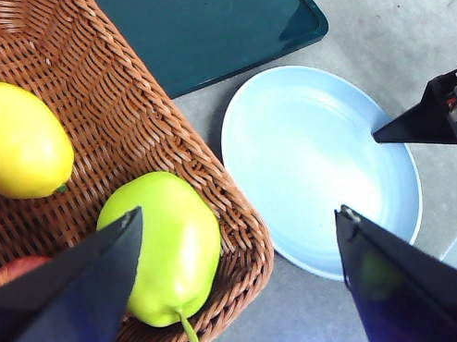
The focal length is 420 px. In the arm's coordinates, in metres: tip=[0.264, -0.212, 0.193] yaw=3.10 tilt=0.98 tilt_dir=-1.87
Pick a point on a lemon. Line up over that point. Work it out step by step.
Lemon: at (13, 140)
Going straight down, the gripper lands at: (142, 318)
Error right in the picture ≈ -0.092 m
Error up in the picture ≈ 0.076 m
Picture right, in the arm's axes = (cos(yaw), sin(yaw)) = (cos(3.10), sin(3.10)) = (-0.999, 0.042)
Picture up, in the arm's axes = (-sin(yaw), cos(yaw)) = (-0.042, -0.999)
Move = error right * picture right + error up * picture up = -0.092 * (-0.999, 0.042) + 0.076 * (-0.042, -0.999) = (0.089, -0.080) m
New position = tip + move = (0.264, -0.212) + (0.089, -0.080) = (0.353, -0.292) m
Length of the move = sqrt(0.089^2 + (-0.080)^2) = 0.120 m
Already lined up (within 0.02 m)? 0.120 >= 0.02, so no
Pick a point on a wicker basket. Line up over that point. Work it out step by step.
Wicker basket: at (115, 90)
Going straight down, the gripper lands at: (142, 318)
Error right in the picture ≈ -0.045 m
Error up in the picture ≈ 0.140 m
Picture right, in the arm's axes = (cos(yaw), sin(yaw)) = (cos(3.10), sin(3.10)) = (-0.999, 0.042)
Picture up, in the arm's axes = (-sin(yaw), cos(yaw)) = (-0.042, -0.999)
Move = error right * picture right + error up * picture up = -0.045 * (-0.999, 0.042) + 0.140 * (-0.042, -0.999) = (0.039, -0.142) m
New position = tip + move = (0.264, -0.212) + (0.039, -0.142) = (0.303, -0.354) m
Length of the move = sqrt(0.039^2 + (-0.142)^2) = 0.147 m
Already lined up (within 0.02 m)? 0.147 >= 0.02, so no
